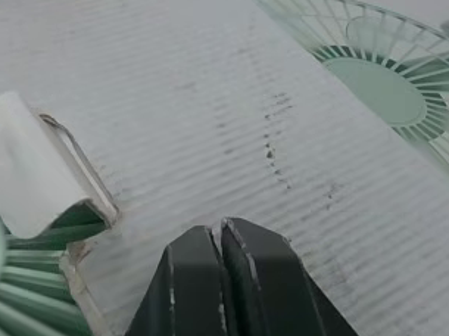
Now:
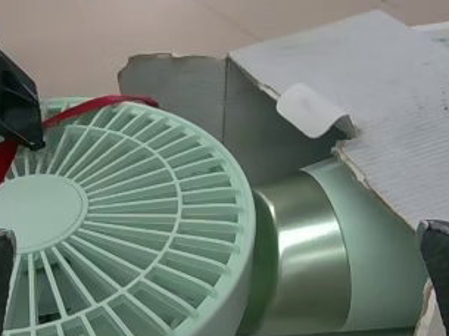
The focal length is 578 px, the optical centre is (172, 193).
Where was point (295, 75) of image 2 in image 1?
[23, 54]
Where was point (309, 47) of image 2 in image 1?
[60, 2]
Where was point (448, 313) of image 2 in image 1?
on the gripper
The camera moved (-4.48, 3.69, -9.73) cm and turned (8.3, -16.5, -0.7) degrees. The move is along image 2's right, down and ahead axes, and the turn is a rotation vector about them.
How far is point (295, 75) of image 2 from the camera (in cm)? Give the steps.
Match in image 1: (23, 54)
Lens distortion: small
With the camera's turn undone = (23, 54) rotated by (-8.3, 16.5, 0.7) degrees = (195, 143)
Parallax in x = 195 − 295 = -100 px
Pixels from centre = 195 − 172 = 23 px
Depth = (focal length × move right − pixels from centre × move ahead) ÷ parallax = (578 × (-4.48) − 23 × (-9.73)) ÷ (-100) = (-2589.44 − (-223.79)) ÷ (-100) = -2365.65 ÷ (-100) = 23.7 cm
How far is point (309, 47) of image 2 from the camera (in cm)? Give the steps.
Match in image 1: (60, 2)
Lens distortion: small
With the camera's turn undone = (60, 2) rotated by (-8.3, 16.5, 0.7) degrees = (231, 93)
Parallax in x = 231 − 309 = -78 px
Pixels from centre = 231 − 172 = 59 px
Depth = (focal length × move right − pixels from centre × move ahead) ÷ parallax = (578 × (-4.48) − 59 × (-9.73)) ÷ (-78) = (-2589.44 − (-574.07)) ÷ (-78) = -2015.37 ÷ (-78) = 25.8 cm
